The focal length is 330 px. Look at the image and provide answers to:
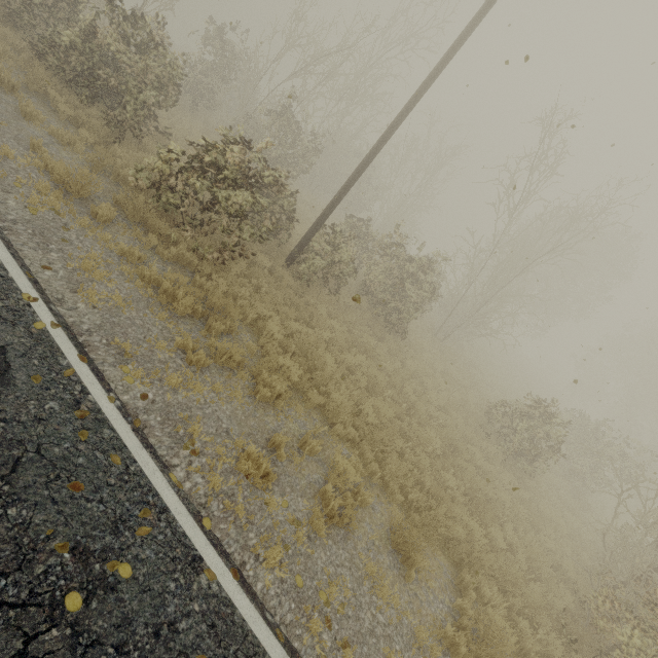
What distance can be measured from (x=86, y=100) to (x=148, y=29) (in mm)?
2628

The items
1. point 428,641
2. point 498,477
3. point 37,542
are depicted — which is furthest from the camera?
point 498,477

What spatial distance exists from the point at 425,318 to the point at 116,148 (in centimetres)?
1711

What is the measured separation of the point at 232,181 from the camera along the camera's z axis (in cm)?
756

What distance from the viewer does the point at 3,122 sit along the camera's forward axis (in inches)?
281

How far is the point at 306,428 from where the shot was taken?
21.7ft

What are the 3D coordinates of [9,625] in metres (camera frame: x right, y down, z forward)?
(-2.42, 2.25, 2.49)

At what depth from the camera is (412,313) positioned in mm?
12891

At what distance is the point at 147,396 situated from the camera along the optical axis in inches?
187

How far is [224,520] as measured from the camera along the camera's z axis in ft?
14.0

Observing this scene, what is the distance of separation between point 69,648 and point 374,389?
7.69 metres

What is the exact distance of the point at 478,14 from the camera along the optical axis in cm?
823

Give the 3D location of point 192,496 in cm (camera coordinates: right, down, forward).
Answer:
(-174, 213, 420)

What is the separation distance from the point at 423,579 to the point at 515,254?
17.0 metres

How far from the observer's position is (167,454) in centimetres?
436

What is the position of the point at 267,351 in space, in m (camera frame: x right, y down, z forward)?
(-1.38, 0.50, 7.41)

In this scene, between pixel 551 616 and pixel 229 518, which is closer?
pixel 229 518

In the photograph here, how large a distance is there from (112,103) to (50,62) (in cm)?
160

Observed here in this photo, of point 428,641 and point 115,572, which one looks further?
point 428,641

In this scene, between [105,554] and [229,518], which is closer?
[105,554]

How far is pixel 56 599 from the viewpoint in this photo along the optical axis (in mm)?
2734

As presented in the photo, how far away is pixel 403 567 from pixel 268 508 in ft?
9.26

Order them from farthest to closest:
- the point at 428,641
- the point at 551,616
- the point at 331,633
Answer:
the point at 551,616 → the point at 428,641 → the point at 331,633
